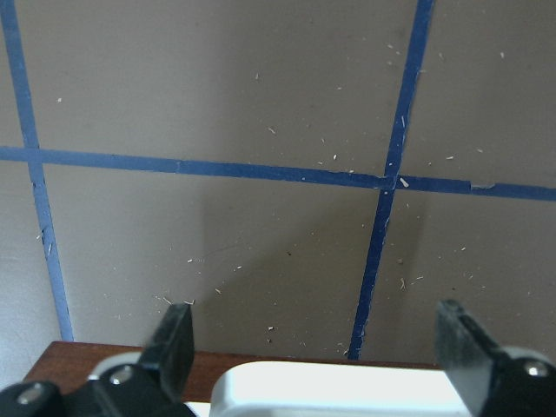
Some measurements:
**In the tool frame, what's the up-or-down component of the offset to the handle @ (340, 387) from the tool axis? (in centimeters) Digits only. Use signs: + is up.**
-3

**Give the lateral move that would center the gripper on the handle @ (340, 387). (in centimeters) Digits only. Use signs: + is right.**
1

